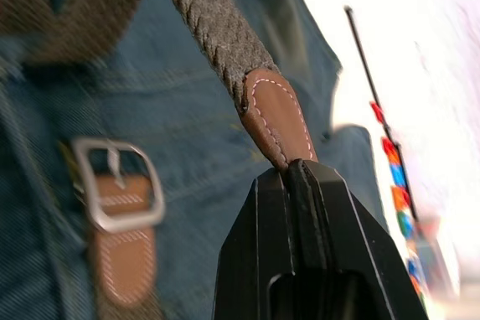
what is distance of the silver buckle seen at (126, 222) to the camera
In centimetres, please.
15.6
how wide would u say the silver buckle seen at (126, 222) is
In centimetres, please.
3.8
